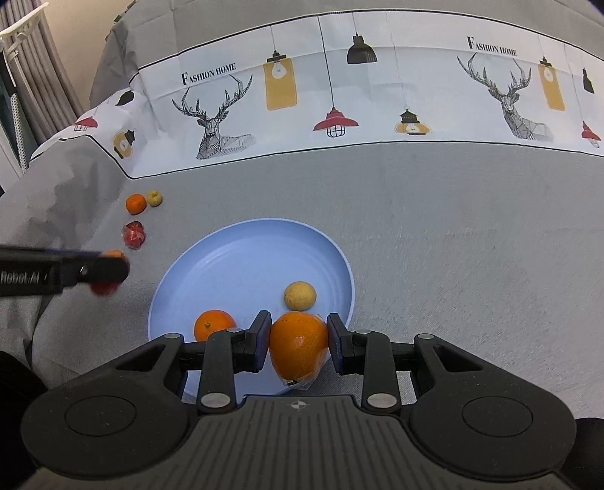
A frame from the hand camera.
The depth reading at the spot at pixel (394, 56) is 16.6 inches.
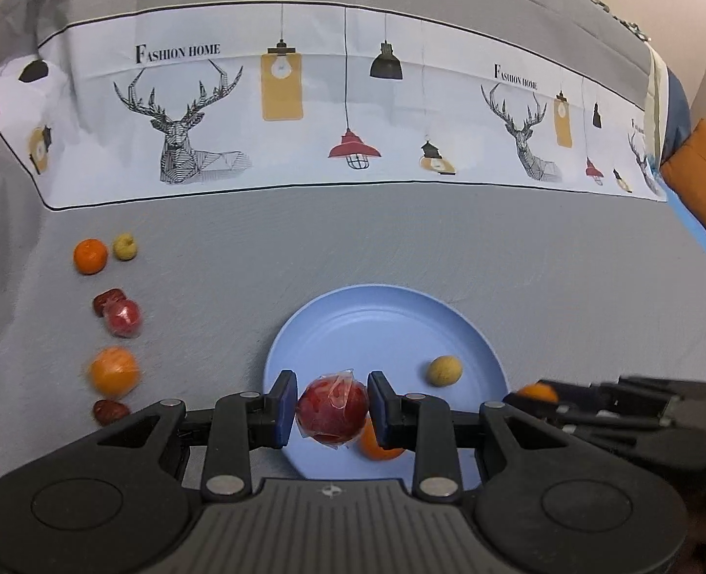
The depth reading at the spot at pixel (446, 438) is 3.1 inches.
